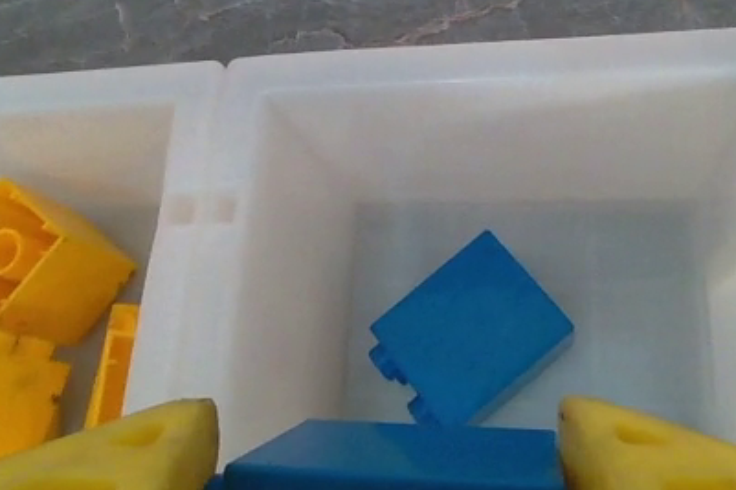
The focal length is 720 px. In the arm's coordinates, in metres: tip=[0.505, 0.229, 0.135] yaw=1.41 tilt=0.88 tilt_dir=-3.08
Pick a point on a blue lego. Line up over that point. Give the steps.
Blue lego: at (479, 327)
Spot straight below the gripper: (390, 434)
Gap right in the picture ≈ 0.002 m
Gap up in the picture ≈ 0.028 m
Picture right, in the arm's axes = (cos(yaw), sin(yaw)) = (cos(1.41), sin(1.41)) = (0.160, 0.987)
Picture up, in the arm's axes = (-sin(yaw), cos(yaw)) = (-0.987, 0.160)
Move = gap right × picture right + gap up × picture up = 0.002 × (0.160, 0.987) + 0.028 × (-0.987, 0.160) = (-0.027, 0.006) m
Goal = tip + move = (0.505, 0.229) + (-0.027, 0.006) = (0.478, 0.235) m
Length of the move = √((-0.027)² + 0.006²) = 0.028 m
Lined up already (within 0.02 m)? 0.028 ≥ 0.02, so no
